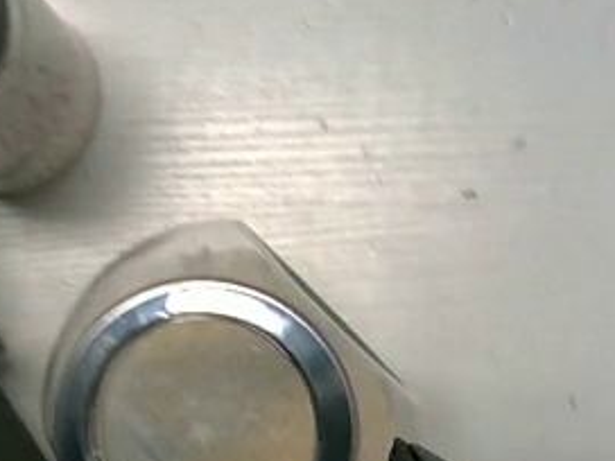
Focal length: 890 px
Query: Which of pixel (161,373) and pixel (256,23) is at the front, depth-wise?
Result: Pixel (161,373) is nearer.
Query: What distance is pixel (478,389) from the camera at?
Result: Estimated at 29.3 cm.
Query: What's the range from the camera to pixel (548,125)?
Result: 30.1 cm.
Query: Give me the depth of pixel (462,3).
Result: Around 30.6 cm.
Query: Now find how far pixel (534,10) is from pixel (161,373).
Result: It comes to 18.2 cm.
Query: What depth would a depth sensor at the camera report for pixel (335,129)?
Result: Depth: 30.3 cm.
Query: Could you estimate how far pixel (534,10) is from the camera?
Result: 30.5 cm.
